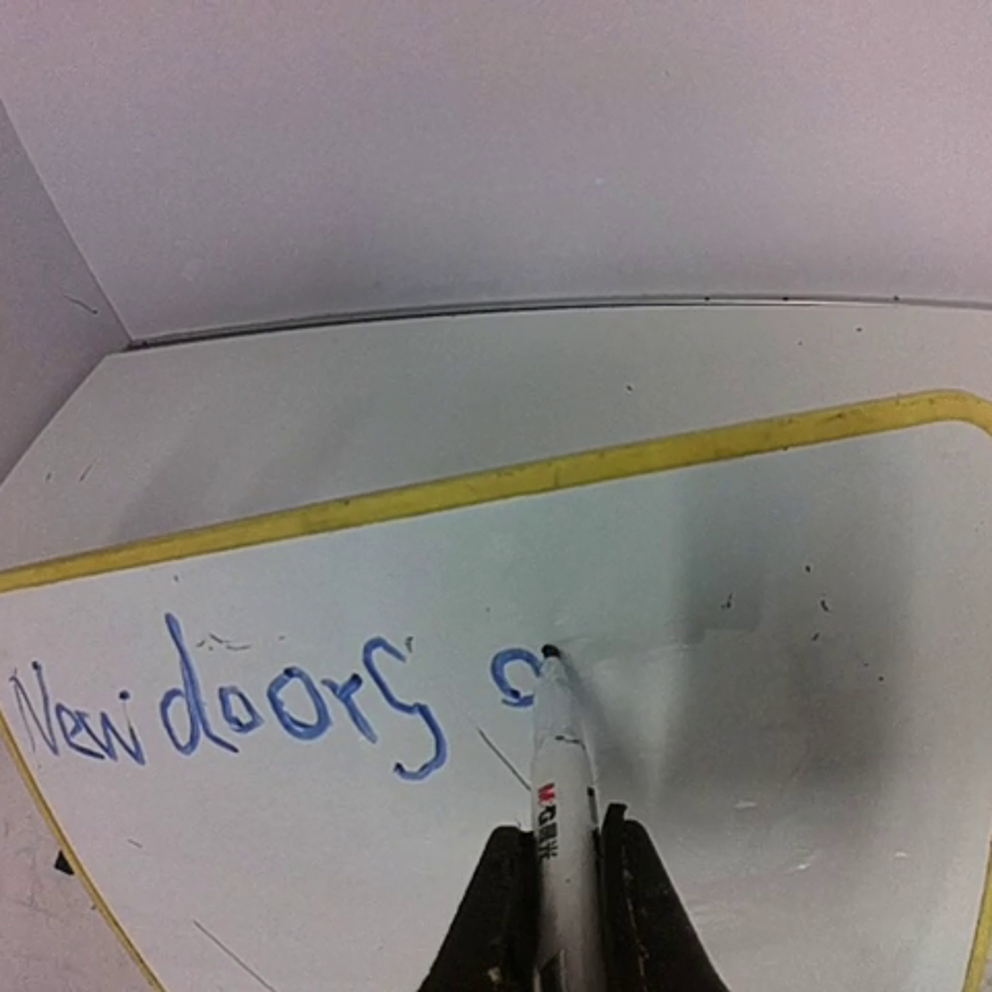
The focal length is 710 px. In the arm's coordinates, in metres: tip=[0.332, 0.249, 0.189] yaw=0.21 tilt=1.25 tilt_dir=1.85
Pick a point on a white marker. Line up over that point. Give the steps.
White marker: pixel (567, 796)
Spot straight below the gripper: (673, 983)
Error right in the picture ~ -0.001 m
Error up in the picture ~ 0.009 m
Picture right, in the arm's axes = (cos(yaw), sin(yaw)) = (cos(0.21), sin(0.21)) = (0.978, 0.208)
Picture up, in the arm's axes = (-sin(yaw), cos(yaw)) = (-0.208, 0.978)
Move = error right * picture right + error up * picture up = -0.001 * (0.978, 0.208) + 0.009 * (-0.208, 0.978) = (-0.003, 0.009) m
Goal = tip + move = (0.332, 0.249) + (-0.003, 0.009) = (0.329, 0.258) m
Distance to move = sqrt((-0.003)**2 + 0.009**2) = 0.009 m
Lined up before the move (within 0.02 m)? 0.009 < 0.02, so yes
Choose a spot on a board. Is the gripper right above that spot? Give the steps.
Board: pixel (827, 621)
Spot straight below the gripper: (673, 983)
Error right in the picture ~ 0.048 m
Error up in the picture ~ 0.049 m
Picture right, in the arm's axes = (cos(yaw), sin(yaw)) = (cos(0.21), sin(0.21)) = (0.978, 0.208)
Picture up, in the arm's axes = (-sin(yaw), cos(yaw)) = (-0.208, 0.978)
Move = error right * picture right + error up * picture up = 0.048 * (0.978, 0.208) + 0.049 * (-0.208, 0.978) = (0.037, 0.058) m
Goal = tip + move = (0.332, 0.249) + (0.037, 0.058) = (0.369, 0.307) m
Distance to move = sqrt(0.037**2 + 0.058**2) = 0.069 m
Lined up (within 0.02 m)? 0.069 >= 0.02, so no
